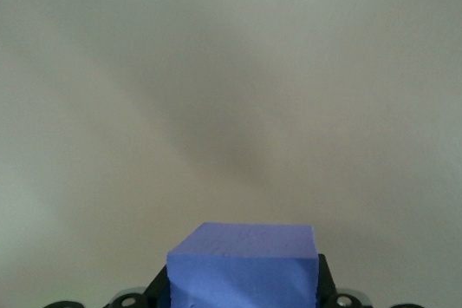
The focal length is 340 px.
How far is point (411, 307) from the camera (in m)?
0.107
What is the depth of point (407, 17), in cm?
24.4
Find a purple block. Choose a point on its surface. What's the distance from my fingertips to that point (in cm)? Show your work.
Where the fingertips would meet: at (247, 281), depth ≈ 16.4 cm
Purple block: at (244, 280), depth ≈ 12.6 cm
Forward = object depth − fingertip depth = 12.6 − 16.4 = -3.8 cm
Right of the fingertips ≈ 0.1 cm
Down from the fingertips ≈ -1.5 cm
Distance = √(forward² + right² + down²) = √((-3.8)² + 0.1² + (-1.5)²) = 4.1 cm
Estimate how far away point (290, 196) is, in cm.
30.3
